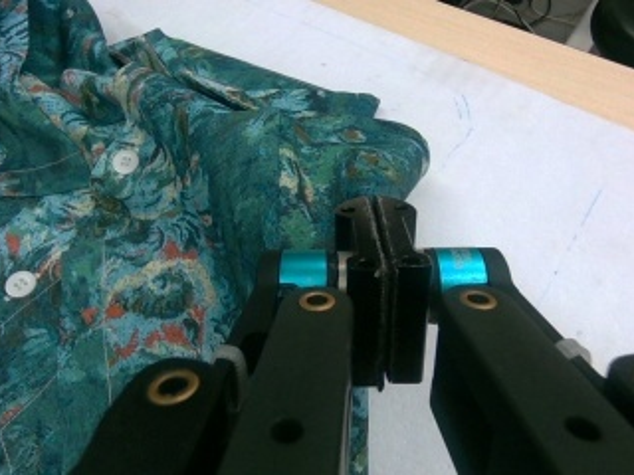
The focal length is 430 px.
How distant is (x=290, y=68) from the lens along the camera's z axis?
272 mm

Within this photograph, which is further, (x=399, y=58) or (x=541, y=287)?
(x=399, y=58)

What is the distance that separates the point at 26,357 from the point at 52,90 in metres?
0.138

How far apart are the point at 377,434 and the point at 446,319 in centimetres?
10.5

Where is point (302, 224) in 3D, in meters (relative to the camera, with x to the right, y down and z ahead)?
(-0.005, -0.005, 0.164)

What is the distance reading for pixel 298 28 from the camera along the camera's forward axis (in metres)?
0.293

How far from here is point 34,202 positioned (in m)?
0.221

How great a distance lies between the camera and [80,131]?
8.71 inches

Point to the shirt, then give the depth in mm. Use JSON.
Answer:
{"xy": [157, 198], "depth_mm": 211}

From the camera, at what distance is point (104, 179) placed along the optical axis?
218 mm

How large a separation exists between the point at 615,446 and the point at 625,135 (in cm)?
23.6

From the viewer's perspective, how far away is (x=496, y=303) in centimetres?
7.4

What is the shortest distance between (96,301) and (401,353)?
0.490ft

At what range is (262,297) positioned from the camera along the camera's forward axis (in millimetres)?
88

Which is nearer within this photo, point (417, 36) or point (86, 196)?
point (86, 196)

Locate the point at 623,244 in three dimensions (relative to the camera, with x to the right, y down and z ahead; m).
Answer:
(0.141, 0.003, 0.193)

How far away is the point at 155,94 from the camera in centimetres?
21.9

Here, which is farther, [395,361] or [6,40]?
[6,40]
